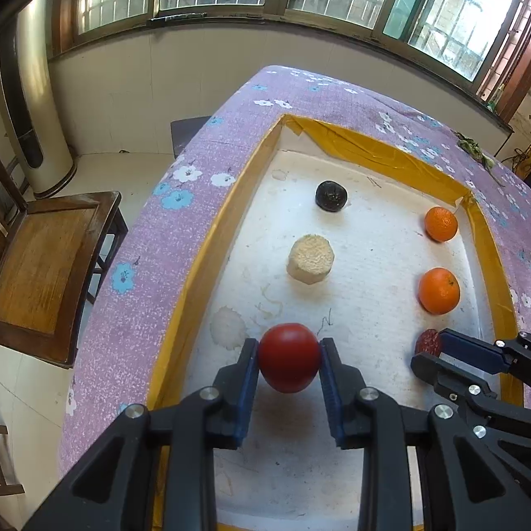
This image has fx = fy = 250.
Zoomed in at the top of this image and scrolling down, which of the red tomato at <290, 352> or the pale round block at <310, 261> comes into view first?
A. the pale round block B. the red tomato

A.

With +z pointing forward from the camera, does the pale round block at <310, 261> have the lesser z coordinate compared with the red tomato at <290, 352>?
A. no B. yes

A.

